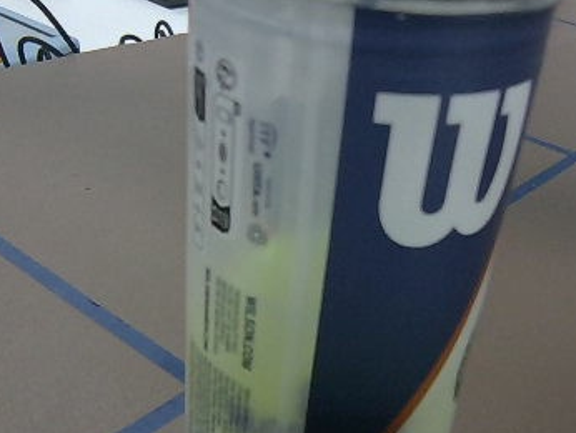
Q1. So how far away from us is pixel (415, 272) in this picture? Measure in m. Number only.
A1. 0.158

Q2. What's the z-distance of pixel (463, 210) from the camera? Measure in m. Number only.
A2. 0.155

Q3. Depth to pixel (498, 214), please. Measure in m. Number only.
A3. 0.166

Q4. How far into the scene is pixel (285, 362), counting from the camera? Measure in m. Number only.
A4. 0.169

